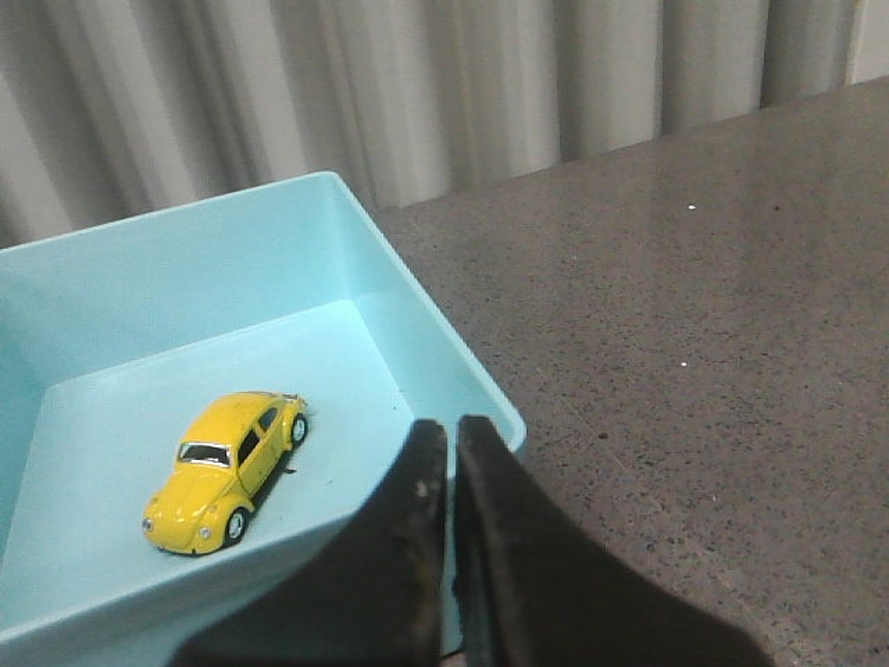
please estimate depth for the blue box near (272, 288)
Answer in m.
0.494

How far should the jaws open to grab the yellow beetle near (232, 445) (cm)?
4.4

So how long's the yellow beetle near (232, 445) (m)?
0.090

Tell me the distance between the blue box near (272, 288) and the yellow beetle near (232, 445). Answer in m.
0.178

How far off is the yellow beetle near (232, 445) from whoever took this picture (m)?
0.337

